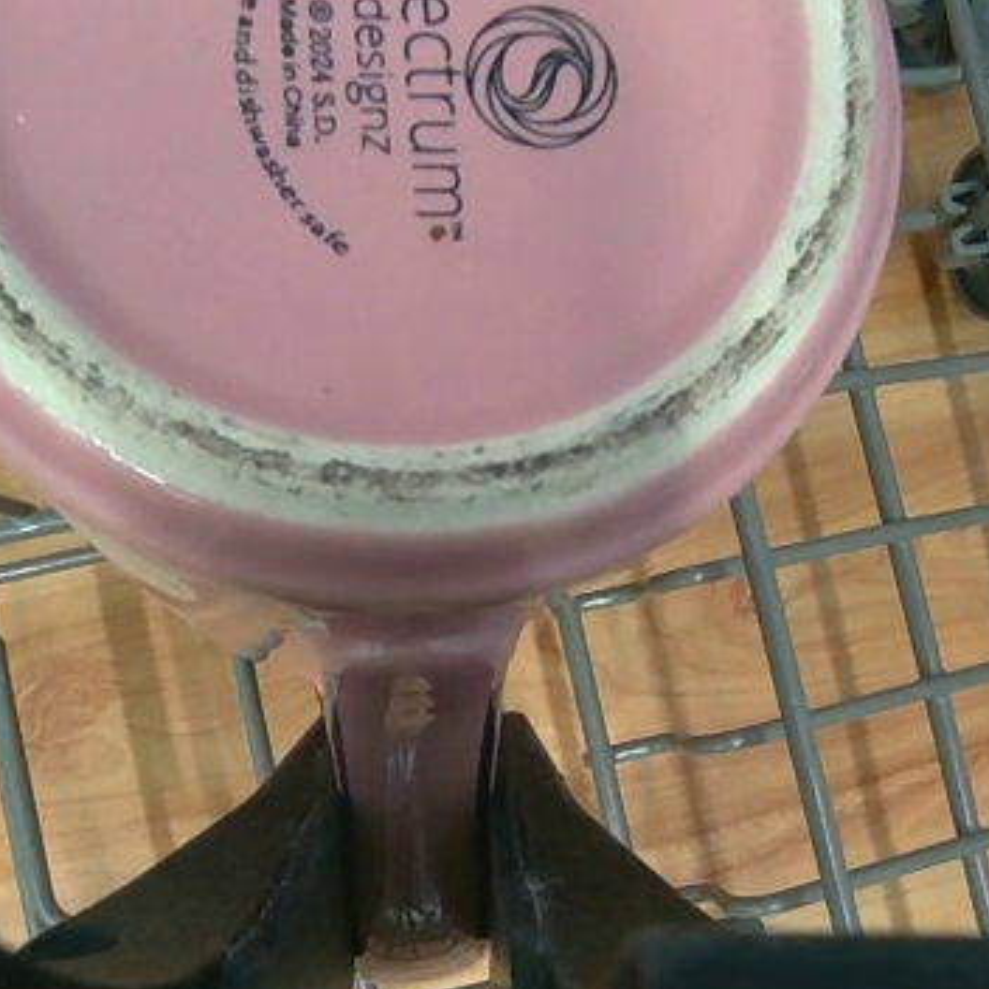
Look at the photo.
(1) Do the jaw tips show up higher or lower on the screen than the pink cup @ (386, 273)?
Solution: lower
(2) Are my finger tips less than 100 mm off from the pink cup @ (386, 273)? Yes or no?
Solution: yes
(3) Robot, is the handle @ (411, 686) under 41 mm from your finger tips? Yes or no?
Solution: no
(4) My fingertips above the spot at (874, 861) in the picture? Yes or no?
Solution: yes
